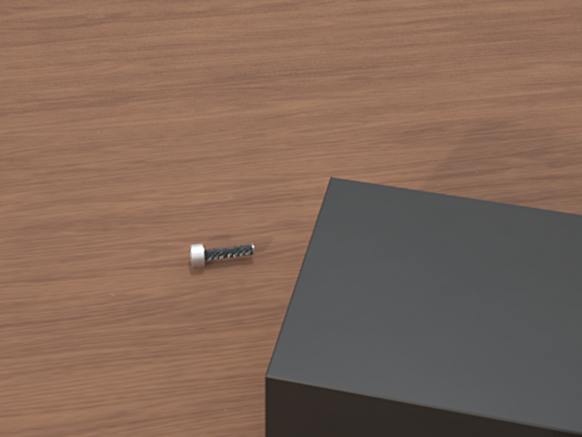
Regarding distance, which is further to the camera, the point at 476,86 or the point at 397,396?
the point at 476,86

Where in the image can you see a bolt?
(217, 253)

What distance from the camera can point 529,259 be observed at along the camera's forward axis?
56.0 centimetres

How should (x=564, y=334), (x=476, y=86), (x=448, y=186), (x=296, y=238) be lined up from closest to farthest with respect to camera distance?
(x=564, y=334), (x=296, y=238), (x=448, y=186), (x=476, y=86)

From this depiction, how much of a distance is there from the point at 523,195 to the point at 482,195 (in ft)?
0.095

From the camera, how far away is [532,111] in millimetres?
838

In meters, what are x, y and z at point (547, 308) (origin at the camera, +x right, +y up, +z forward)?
(0.128, -0.045, 0.533)

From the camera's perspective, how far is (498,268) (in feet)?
1.821

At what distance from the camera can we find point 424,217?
586 millimetres

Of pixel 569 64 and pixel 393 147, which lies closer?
pixel 393 147

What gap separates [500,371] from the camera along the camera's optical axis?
49.9 cm

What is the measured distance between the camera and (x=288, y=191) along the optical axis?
755 mm

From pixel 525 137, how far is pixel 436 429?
0.374 metres

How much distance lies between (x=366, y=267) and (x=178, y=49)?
0.408 m

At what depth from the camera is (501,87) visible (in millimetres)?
864

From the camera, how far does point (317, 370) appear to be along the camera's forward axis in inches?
19.62

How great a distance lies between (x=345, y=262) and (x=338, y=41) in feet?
1.313

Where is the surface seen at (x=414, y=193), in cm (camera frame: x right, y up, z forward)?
(6.9, 1.4, 60.2)
